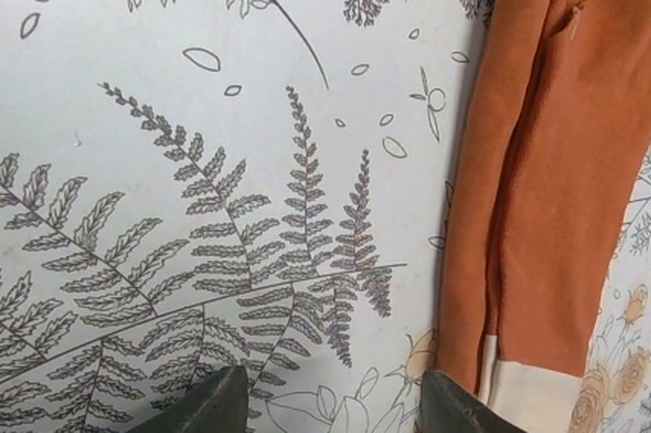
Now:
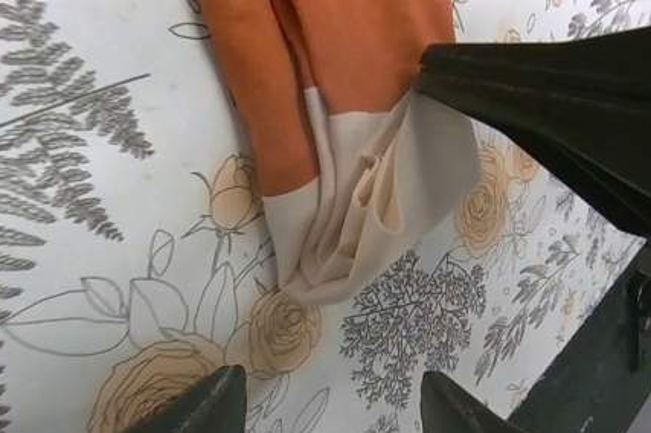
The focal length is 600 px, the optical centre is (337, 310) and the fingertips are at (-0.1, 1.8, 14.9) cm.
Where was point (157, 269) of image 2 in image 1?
[362, 393]
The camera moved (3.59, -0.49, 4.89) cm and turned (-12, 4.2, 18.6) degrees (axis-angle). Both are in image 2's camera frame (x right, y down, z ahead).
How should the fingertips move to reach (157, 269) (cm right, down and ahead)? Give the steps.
In image 1: (362, 393)
Lens distortion: small
Without the rotation = (362, 393) rotated by (12, -4.2, -18.6) degrees = (323, 264)
Parallax in x = 323 − 157 = 166 px
Pixels from centre = 323 − 337 = -14 px
Depth = (focal length × move right − pixels from centre × move ahead) / parallax = (600 × 3.59 − (-14) × 4.89) / 166 = (2154 − (-68.46)) / 166 = 2222.46 / 166 = 13.4 cm
Right of the camera = (x − centre x) × depth / focal length = (157 − 337) × 13.4 / 600 = -4.0 cm
Down from the camera = (y − centre y) × depth / focal length = (269 − 310) × 13.4 / 600 = -0.9 cm
Offset = (right, down, depth) − fingertips = (-4.0, -0.9, 13.4) − (-0.1, 1.8, 14.9) = (-3.9, -2.7, -1.5) cm
Between the fingers? no
